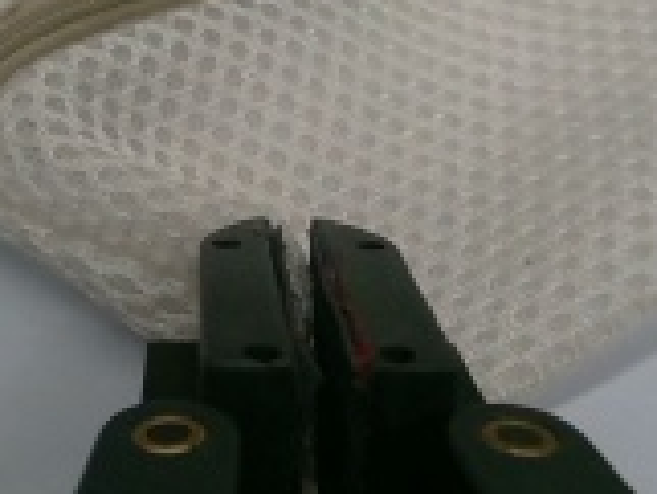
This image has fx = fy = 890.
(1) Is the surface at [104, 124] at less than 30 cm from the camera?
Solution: yep
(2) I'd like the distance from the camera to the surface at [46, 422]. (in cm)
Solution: around 11.7 cm
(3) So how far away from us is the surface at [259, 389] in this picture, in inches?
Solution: around 3.1 in
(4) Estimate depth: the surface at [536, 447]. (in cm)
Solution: around 7.4 cm
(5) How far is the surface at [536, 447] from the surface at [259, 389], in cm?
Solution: around 2.3 cm
